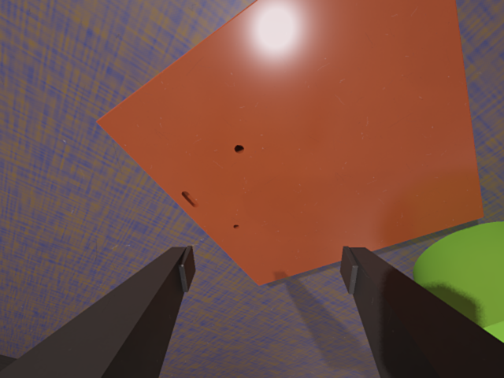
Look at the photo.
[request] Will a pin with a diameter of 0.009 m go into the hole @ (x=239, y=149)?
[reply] No
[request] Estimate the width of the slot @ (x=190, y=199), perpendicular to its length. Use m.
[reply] 0.005
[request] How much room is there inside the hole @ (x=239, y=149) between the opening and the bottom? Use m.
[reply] 0.010
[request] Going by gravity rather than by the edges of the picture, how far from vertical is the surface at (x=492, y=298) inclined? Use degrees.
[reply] 13
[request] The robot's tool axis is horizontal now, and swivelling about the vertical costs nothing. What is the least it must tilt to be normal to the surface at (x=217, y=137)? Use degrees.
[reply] 90
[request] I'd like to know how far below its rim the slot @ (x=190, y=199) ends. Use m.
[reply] 0.003
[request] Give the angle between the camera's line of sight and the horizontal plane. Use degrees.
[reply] 53
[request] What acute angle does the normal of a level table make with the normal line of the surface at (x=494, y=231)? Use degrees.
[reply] 77
